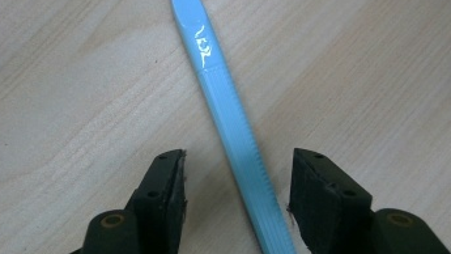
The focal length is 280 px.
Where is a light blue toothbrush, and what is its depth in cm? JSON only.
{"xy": [226, 105], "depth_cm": 10.7}
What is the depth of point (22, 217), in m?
0.106
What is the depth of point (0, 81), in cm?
10.6
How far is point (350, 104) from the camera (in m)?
0.121
